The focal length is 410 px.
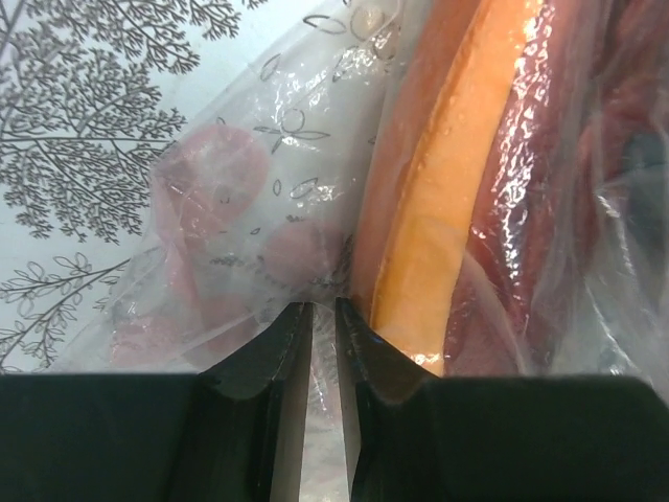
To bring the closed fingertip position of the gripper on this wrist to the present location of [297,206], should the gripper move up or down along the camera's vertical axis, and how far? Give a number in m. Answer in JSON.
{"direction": "up", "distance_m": 0.033}

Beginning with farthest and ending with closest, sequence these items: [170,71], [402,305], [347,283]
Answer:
[347,283] → [402,305] → [170,71]

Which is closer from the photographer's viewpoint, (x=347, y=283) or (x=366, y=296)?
(x=366, y=296)

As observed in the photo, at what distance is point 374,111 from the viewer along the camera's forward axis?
119 mm

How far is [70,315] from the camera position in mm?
126

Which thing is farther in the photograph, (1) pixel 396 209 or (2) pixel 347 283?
(2) pixel 347 283

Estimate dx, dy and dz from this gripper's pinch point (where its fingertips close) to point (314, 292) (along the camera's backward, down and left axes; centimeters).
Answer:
(-0.1, -0.4, 0.3)

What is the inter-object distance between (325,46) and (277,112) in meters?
0.021

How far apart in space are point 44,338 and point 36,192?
0.051 m

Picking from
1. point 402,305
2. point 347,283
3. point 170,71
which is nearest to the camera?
point 170,71

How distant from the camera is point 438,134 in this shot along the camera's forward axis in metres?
0.104

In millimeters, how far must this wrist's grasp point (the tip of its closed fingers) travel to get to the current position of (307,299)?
6

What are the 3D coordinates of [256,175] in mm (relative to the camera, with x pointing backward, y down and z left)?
(-119, -23, 20)

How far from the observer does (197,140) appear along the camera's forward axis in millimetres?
109

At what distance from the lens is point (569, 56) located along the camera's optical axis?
0.117 m

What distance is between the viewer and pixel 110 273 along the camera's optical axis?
0.122 metres

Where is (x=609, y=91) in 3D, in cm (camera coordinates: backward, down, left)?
(-12.5, -5.0, -8.7)

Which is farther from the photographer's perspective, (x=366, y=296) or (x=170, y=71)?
(x=366, y=296)

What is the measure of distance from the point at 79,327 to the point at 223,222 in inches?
2.29

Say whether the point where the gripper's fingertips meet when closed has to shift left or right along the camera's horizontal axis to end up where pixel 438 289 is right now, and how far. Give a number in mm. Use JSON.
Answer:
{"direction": "right", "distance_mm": 35}

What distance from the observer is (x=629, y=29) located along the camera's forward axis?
0.119 meters

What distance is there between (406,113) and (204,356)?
0.355 ft

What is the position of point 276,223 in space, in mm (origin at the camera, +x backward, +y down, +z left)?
(-129, -10, 16)

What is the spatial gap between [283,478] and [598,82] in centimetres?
14.0

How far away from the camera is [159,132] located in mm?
105

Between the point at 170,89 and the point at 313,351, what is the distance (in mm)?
108

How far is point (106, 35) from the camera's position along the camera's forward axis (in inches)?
3.56
